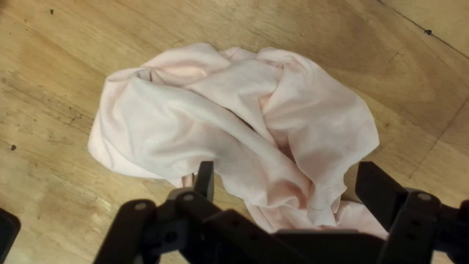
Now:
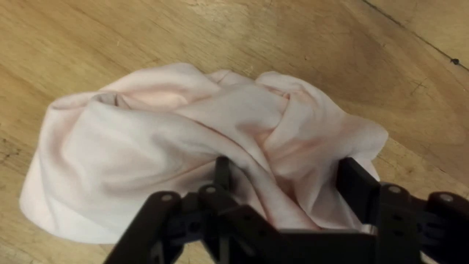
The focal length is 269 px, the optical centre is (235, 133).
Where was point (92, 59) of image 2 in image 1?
[131, 42]
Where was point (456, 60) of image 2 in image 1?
[429, 31]
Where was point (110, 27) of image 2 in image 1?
[144, 15]
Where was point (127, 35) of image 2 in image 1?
[157, 21]
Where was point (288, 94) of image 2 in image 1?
[282, 64]
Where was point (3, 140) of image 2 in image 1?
[69, 107]
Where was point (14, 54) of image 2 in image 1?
[72, 40]
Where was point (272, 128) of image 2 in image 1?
[271, 93]
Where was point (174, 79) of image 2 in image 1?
[197, 56]
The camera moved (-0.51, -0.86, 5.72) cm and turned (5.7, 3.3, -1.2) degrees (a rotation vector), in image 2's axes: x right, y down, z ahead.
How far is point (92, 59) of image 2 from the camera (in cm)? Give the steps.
Same point in image 1: (131, 42)
Lens distortion: small
With the camera's turn undone = (131, 42) rotated by (-5.7, -3.3, 1.2) degrees = (118, 67)
Disparity in x = 118 - 92 = 26 px
Pixels from centre = 118 - 235 = -117 px
Depth = (focal length * move right - pixels from centre * move ahead) / disparity = (269 * (-0.51) - (-117) * 5.72) / 26 = (-137.19 - (-669.24)) / 26 = 532.05 / 26 = 20.5 cm
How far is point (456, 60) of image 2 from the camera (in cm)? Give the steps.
Same point in image 1: (429, 31)
Lens distortion: small
With the camera's turn undone = (429, 31) rotated by (-5.7, -3.3, 1.2) degrees = (403, 67)
Disparity in x = 403 - 456 = -53 px
Pixels from centre = 403 - 235 = 168 px
Depth = (focal length * move right - pixels from centre * move ahead) / disparity = (269 * (-0.51) - 168 * 5.72) / (-53) = (-137.19 - 960.96) / (-53) = -1098.15 / (-53) = 20.7 cm
